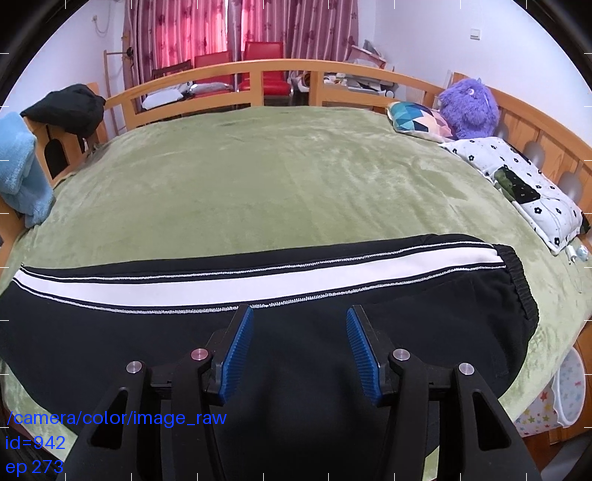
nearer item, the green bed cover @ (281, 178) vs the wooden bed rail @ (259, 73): The green bed cover
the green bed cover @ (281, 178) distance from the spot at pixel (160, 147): 51.6 cm
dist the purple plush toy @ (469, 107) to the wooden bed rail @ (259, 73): 99.2 cm
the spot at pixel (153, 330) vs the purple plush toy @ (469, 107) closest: The spot at pixel (153, 330)
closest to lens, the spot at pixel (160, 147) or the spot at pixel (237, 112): The spot at pixel (160, 147)
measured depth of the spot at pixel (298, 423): 14.0 cm
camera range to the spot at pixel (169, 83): 74.0 cm
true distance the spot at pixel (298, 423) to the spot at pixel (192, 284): 18.3 cm
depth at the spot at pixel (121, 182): 49.6 cm
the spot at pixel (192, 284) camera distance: 23.9 cm
